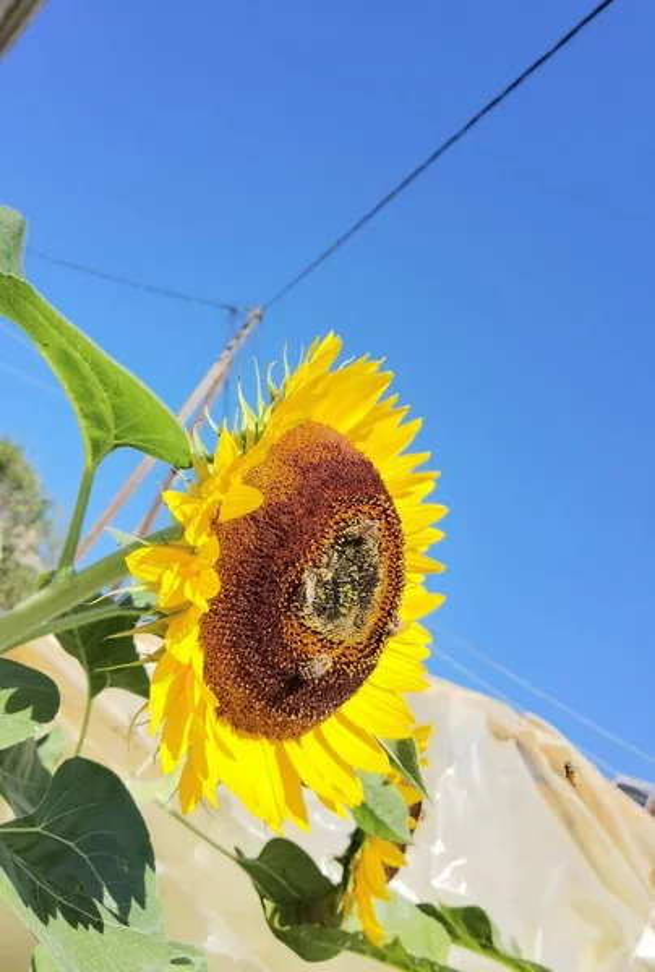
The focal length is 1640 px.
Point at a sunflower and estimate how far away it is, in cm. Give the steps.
Pixel: (292, 592)
Edge pixels: (253, 810), (336, 339)
Apparent size = √((336 − 253)² + (810 − 339)²) = 478 px
Actual size ≈ 23.6 cm
Distance from the camera = focal length × actual size ÷ apparent size = 1640 × 23.6 ÷ 478 = 81.0 cm
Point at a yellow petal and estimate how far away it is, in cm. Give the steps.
Pixel: (265, 778)
Edge pixels: (253, 737), (279, 828)
Apparent size = √((279 − 253)² + (828 − 737)²) = 95 px
Actual size ≈ 4.8 cm
Distance from the camera = focal length × actual size ÷ apparent size = 1640 × 4.8 ÷ 95 = 82.9 cm
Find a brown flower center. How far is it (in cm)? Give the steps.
Pixel: (302, 587)
Edge pixels: (266, 736), (341, 434)
Apparent size = √((341 − 266)² + (736 − 434)²) = 311 px
Actual size ≈ 15.2 cm
Distance from the camera = focal length × actual size ÷ apparent size = 1640 × 15.2 ÷ 311 = 80.2 cm
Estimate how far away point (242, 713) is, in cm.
80.6
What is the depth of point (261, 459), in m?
0.767
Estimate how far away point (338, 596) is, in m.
0.810
